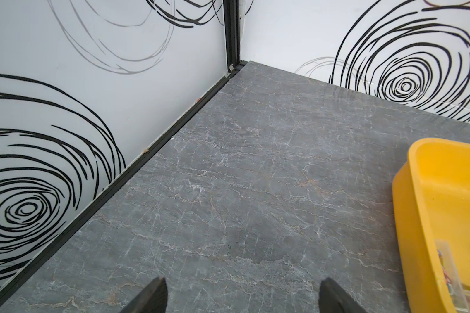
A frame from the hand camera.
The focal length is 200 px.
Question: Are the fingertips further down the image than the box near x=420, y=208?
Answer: Yes

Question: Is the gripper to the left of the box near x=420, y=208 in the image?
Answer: Yes

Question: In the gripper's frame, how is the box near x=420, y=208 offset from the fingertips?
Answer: Right 7.6 inches; down 1.6 inches; forward 4.4 inches

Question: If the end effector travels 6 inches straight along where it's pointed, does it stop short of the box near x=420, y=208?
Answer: No

